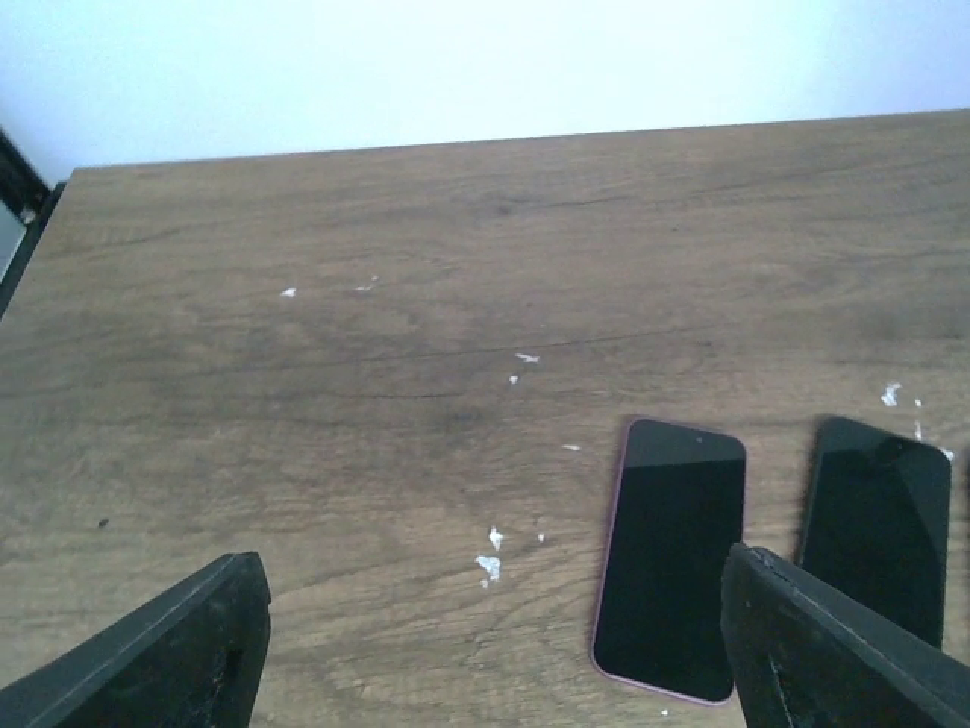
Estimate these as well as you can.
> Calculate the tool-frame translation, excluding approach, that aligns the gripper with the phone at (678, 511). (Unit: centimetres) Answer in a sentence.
To line the gripper up with the phone at (678, 511) in its own frame, it should move 10.5 centimeters right and 14.2 centimeters down.
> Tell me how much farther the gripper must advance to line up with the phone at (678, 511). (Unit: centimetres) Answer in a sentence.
The along-axis distance from the fingertips to the phone at (678, 511) works out to 19.8 centimeters.
